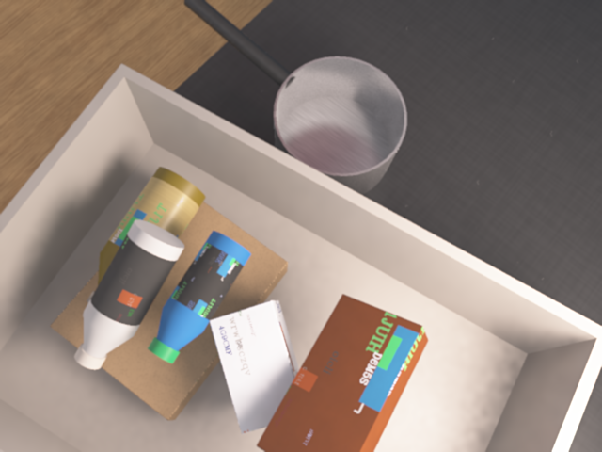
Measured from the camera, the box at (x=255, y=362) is 59cm away.
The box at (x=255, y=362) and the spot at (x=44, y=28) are 147cm apart.
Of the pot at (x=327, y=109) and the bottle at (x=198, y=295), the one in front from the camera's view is the bottle.
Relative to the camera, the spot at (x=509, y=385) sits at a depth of 72cm.
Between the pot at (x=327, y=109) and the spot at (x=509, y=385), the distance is 45cm.
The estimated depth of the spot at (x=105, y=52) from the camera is 166cm.
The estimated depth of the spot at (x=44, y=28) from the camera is 167cm.
